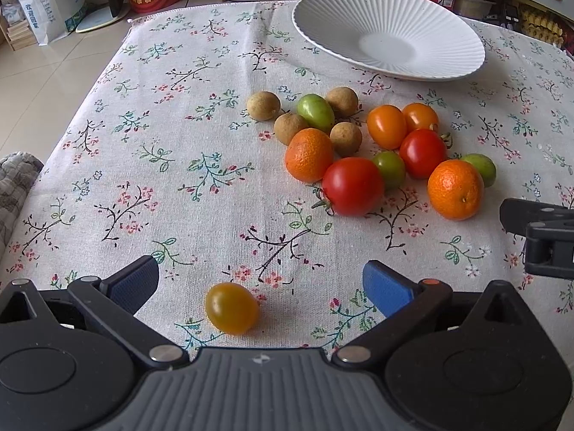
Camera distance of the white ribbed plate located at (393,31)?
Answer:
32.2 centimetres.
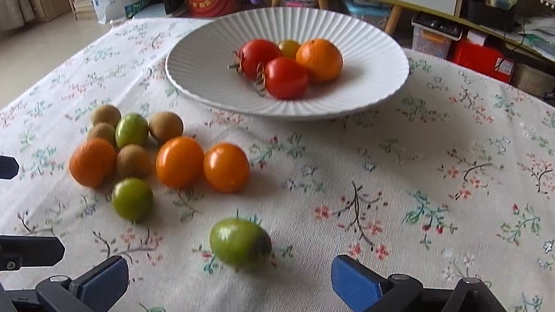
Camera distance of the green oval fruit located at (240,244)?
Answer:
15.9 centimetres.
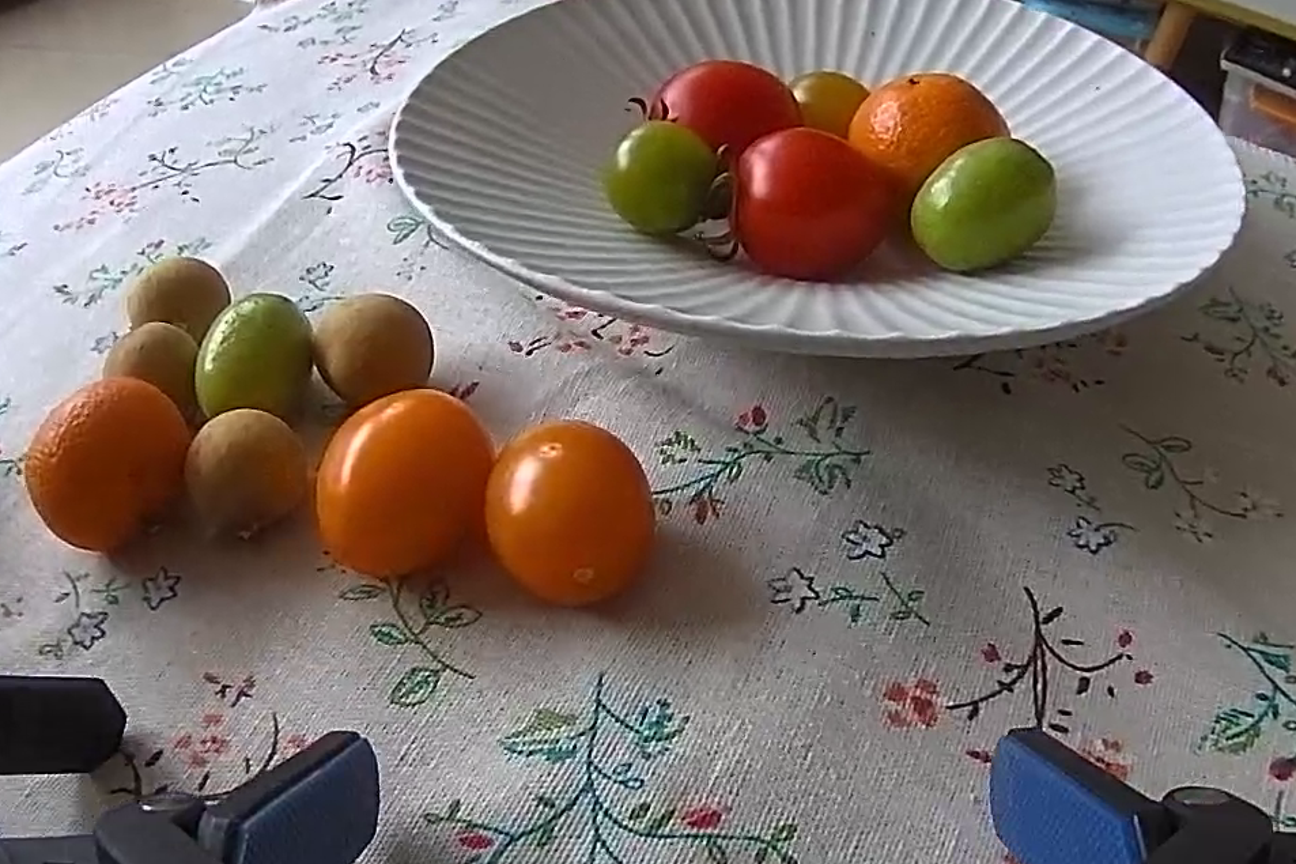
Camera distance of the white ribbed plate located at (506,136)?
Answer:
24.3 centimetres.
